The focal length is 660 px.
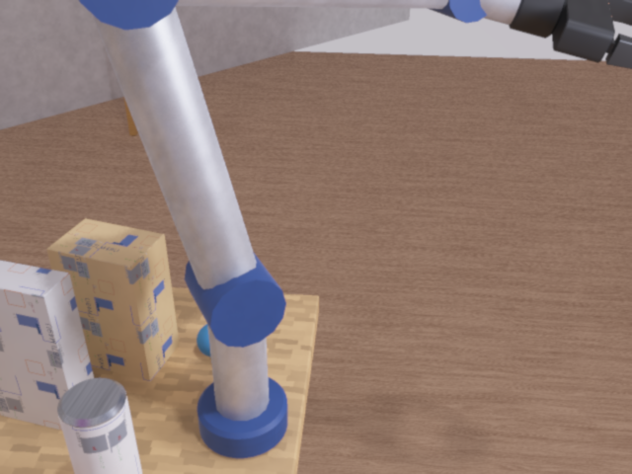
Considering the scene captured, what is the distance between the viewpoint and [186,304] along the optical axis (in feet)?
2.782

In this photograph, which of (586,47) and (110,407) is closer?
(110,407)

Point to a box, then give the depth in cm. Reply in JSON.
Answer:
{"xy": [39, 343], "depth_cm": 60.9}

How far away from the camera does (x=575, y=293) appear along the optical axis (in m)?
2.268

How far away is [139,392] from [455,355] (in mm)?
1434

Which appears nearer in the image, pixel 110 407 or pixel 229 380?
pixel 110 407

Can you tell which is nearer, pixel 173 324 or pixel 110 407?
pixel 110 407

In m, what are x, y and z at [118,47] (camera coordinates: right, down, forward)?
(-0.128, -0.122, 0.428)

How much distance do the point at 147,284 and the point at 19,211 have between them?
7.547ft

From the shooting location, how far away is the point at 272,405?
0.655m

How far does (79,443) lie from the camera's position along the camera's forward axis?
0.518 meters

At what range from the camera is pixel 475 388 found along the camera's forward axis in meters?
1.883

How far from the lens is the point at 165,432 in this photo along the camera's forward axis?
670 mm

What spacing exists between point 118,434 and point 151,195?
95.21 inches

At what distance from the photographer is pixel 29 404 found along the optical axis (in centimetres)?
66.3

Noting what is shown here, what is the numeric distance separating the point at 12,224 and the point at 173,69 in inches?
97.09

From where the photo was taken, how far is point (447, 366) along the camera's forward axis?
195.8 cm

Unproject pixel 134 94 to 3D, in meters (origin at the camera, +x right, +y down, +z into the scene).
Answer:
(-0.123, -0.097, 0.448)
